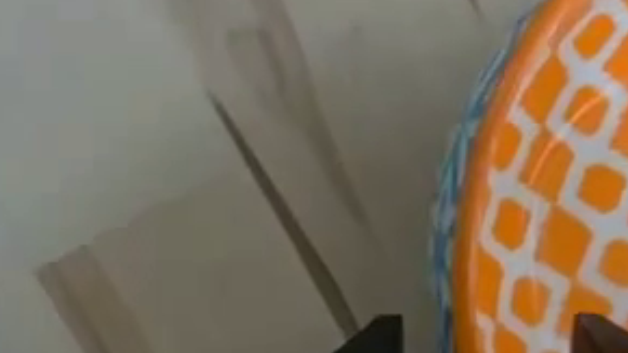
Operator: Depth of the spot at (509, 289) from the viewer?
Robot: 13.3cm
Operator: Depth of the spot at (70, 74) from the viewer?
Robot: 14.2cm
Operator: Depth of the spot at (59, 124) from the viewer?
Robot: 14.2cm
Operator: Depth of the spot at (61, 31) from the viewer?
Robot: 14.1cm
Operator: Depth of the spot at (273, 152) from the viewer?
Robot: 14.8cm
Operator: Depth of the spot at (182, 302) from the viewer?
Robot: 14.8cm
